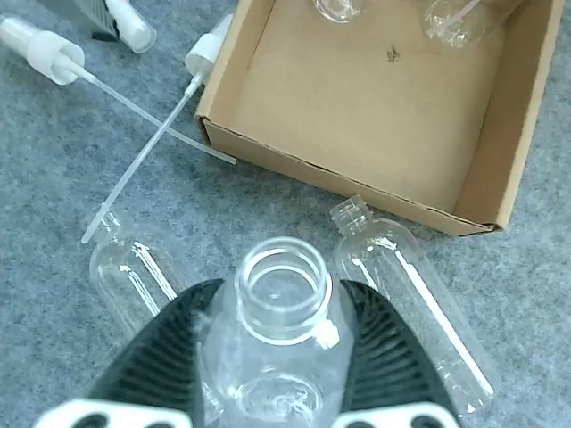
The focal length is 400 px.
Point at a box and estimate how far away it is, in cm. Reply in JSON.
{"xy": [358, 98], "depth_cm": 23.6}
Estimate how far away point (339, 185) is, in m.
0.204
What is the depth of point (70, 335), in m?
0.204
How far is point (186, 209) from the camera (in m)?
0.219
